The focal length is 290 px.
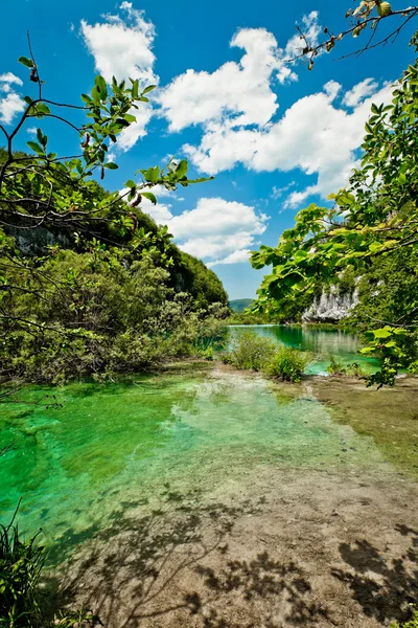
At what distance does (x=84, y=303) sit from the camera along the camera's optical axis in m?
4.79

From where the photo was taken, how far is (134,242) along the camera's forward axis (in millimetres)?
3305

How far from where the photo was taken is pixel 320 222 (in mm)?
3420

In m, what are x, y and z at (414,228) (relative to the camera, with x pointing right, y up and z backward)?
(2.12, 0.88, -2.98)

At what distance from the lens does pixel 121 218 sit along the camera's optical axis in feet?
10.0

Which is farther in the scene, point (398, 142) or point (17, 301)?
point (17, 301)

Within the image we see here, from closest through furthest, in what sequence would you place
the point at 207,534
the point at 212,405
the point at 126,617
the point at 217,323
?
the point at 126,617, the point at 207,534, the point at 212,405, the point at 217,323

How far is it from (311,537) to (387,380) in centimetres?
317

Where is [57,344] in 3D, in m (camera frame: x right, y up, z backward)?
(-2.38, -0.49, -4.54)

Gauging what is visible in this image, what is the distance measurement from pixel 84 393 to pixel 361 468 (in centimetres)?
1314

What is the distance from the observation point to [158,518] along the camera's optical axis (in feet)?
17.9

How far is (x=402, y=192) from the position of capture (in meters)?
4.23

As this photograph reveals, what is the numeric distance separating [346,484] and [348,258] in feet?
19.2

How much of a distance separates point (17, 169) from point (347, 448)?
982cm

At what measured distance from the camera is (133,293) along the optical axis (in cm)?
2073

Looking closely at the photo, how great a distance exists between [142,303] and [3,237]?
17264 mm

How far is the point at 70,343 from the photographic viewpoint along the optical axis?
4672 millimetres

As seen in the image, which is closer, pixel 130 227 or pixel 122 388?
pixel 130 227

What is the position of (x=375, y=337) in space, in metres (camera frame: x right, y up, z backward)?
(1.54, -0.22, -2.67)

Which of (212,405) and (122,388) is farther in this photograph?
(122,388)

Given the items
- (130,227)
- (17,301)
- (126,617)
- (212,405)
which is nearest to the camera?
(130,227)

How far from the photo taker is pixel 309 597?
356 centimetres

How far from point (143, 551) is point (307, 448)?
5.67 meters
